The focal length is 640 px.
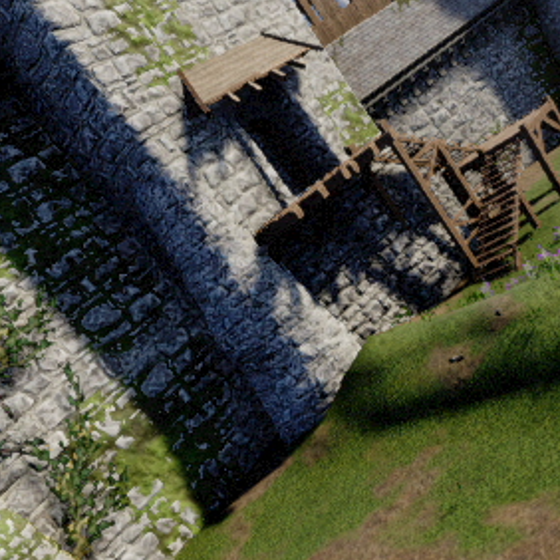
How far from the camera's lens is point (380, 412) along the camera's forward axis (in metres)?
17.2

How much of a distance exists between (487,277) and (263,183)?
8654mm

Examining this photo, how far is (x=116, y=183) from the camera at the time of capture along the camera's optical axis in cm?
2023

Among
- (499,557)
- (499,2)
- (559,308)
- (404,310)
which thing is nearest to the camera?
(499,557)

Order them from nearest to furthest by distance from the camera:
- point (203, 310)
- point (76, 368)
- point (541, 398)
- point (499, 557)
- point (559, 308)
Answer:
point (499, 557)
point (541, 398)
point (559, 308)
point (76, 368)
point (203, 310)

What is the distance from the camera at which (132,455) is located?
18390 mm

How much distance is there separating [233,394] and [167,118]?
8.62 meters

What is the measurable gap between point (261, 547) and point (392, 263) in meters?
11.2

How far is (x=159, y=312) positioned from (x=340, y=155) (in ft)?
27.7

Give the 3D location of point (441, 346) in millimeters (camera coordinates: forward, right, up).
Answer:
(16837, 4442, -1859)

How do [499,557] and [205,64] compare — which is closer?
[499,557]

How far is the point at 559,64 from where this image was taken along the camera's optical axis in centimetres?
3482

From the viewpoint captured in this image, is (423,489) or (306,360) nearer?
(423,489)

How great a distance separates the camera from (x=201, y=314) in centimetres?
2142

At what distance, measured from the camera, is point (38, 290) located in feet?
61.4

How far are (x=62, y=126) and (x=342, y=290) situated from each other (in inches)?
384

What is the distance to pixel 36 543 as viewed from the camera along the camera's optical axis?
1564 cm

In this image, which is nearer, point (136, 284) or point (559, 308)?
point (559, 308)

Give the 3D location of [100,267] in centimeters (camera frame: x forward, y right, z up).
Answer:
(2003, -527, 23)

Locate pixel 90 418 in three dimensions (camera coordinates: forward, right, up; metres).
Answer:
(18.16, -5.24, -3.98)

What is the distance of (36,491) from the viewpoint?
16.7 metres

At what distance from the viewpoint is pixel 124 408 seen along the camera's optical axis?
1880 cm

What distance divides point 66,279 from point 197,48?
8.19 m
